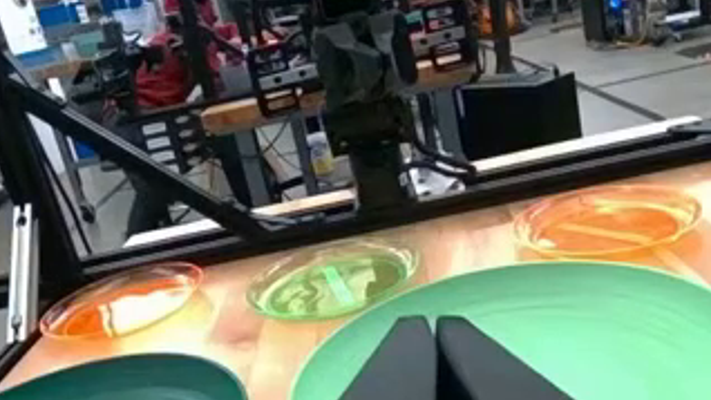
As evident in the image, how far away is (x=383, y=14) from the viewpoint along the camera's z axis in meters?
0.59

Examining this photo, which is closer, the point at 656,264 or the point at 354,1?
the point at 656,264

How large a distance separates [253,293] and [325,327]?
0.11 m

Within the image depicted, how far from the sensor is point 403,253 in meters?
0.68

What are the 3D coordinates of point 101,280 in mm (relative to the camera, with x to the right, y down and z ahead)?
(-274, 87, 780)

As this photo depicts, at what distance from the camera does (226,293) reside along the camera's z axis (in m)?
0.69

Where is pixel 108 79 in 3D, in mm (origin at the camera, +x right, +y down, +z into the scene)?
(-770, -375, 2283)

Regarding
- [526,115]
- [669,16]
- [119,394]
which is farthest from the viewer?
[669,16]

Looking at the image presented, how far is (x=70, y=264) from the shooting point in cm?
78.6

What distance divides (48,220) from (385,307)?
44.9cm

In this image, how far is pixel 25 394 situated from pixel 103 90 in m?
1.93

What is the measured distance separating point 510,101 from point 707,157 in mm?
2065

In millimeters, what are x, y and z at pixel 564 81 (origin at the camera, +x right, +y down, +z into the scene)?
(791, -447, 2760)

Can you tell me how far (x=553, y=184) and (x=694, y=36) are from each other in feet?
16.72

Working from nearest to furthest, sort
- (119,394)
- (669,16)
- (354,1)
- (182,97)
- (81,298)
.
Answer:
(119,394) < (354,1) < (81,298) < (182,97) < (669,16)

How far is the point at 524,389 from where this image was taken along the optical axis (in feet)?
0.26

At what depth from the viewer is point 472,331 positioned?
9.5 cm

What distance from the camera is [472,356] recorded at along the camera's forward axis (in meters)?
0.09

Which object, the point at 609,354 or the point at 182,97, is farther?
the point at 182,97

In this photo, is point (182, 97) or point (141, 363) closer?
point (141, 363)

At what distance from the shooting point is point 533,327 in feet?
1.50

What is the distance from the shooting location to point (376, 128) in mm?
735

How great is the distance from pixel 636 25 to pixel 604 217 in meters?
5.20
